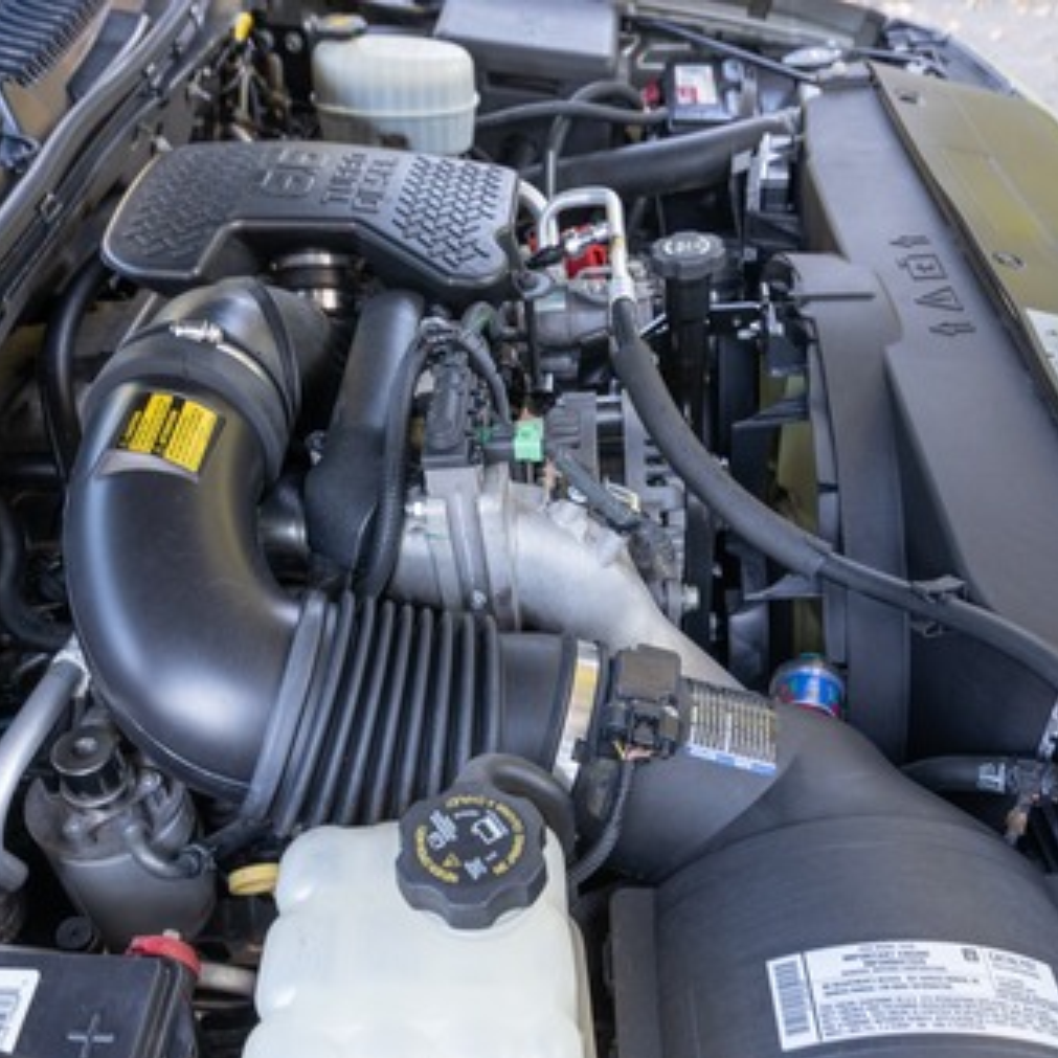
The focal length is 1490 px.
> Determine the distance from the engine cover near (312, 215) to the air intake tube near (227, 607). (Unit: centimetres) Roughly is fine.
47 centimetres
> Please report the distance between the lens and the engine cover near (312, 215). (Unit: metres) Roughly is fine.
1.17 metres
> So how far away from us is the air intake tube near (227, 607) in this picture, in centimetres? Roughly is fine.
84 centimetres
